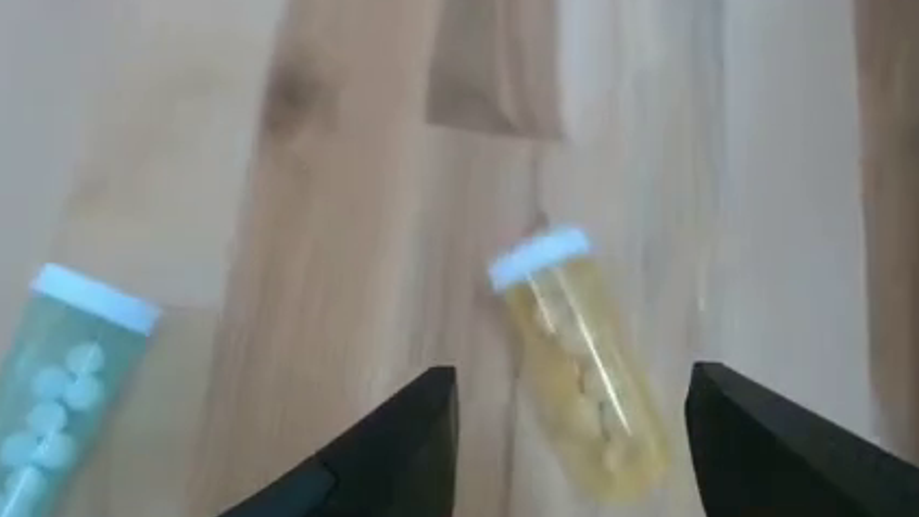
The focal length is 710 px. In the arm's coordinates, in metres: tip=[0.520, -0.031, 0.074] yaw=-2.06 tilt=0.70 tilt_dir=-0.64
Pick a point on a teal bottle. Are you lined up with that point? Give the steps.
Teal bottle: at (33, 398)
Spot straight below the gripper: (509, 442)
Gap right in the picture ~ -0.108 m
Gap up in the picture ~ 0.006 m
Picture right, in the arm's axes = (cos(yaw), sin(yaw)) = (cos(-2.06), sin(-2.06)) = (-0.470, -0.883)
Picture up, in the arm's axes = (-sin(yaw), cos(yaw)) = (0.883, -0.470)
Move = gap right * picture right + gap up * picture up = -0.108 * (-0.470, -0.883) + 0.006 * (0.883, -0.470) = (0.056, 0.093) m
New position = tip + move = (0.520, -0.031) + (0.056, 0.093) = (0.576, 0.062) m
Length of the move = sqrt(0.056**2 + 0.093**2) = 0.109 m
Lined up (within 0.02 m)? 0.109 >= 0.02, so no
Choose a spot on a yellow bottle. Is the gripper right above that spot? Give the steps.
Yellow bottle: at (578, 379)
Spot straight below the gripper: (509, 442)
Gap right in the picture ~ 0.018 m
Gap up in the picture ~ 0.017 m
Picture right, in the arm's axes = (cos(yaw), sin(yaw)) = (cos(-2.06), sin(-2.06)) = (-0.470, -0.883)
Picture up, in the arm's axes = (-sin(yaw), cos(yaw)) = (0.883, -0.470)
Move = gap right * picture right + gap up * picture up = 0.018 * (-0.470, -0.883) + 0.017 * (0.883, -0.470) = (0.007, -0.024) m
New position = tip + move = (0.520, -0.031) + (0.007, -0.024) = (0.527, -0.055) m
Length of the move = sqrt(0.007**2 + (-0.024)**2) = 0.025 m
Lined up (within 0.02 m)? 0.025 >= 0.02, so no
